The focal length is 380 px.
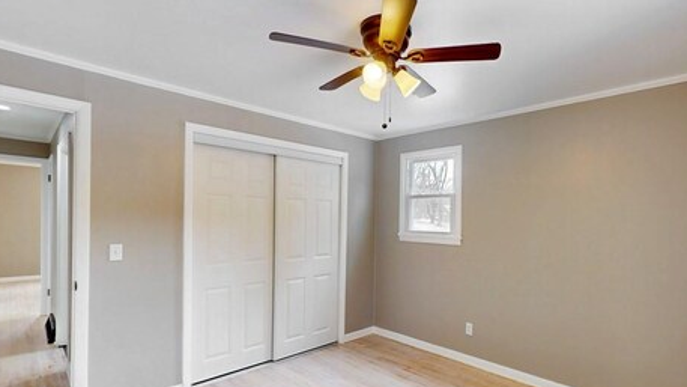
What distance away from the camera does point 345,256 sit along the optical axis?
426cm

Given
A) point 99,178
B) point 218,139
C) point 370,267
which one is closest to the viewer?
point 99,178

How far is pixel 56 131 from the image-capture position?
4.53 meters

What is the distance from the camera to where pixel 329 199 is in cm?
422

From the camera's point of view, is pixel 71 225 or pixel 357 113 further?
pixel 357 113

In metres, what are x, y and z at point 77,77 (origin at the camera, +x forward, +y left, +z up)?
(2.79, 1.70, 0.74)

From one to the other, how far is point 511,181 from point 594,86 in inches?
38.9

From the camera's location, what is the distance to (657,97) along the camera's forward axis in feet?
8.01

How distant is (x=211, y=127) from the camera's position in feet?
10.9

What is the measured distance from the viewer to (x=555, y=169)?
297 cm

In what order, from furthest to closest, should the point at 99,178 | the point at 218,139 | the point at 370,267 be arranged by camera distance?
the point at 370,267, the point at 218,139, the point at 99,178

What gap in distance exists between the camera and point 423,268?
3.97m

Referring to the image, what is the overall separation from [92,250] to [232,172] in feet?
3.92

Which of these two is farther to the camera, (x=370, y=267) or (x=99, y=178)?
(x=370, y=267)

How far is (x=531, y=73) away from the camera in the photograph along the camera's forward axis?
2464 mm

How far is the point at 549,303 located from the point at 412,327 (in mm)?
1580

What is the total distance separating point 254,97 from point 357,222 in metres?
1.79

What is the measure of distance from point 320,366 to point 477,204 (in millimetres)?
2158

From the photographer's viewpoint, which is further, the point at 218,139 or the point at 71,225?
the point at 218,139

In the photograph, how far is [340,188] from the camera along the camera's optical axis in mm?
4303

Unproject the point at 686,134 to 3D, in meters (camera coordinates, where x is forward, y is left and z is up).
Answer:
(2.30, -2.31, 0.40)

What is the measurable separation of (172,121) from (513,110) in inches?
111

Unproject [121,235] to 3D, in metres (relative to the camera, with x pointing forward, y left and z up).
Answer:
(2.88, 1.53, -0.31)
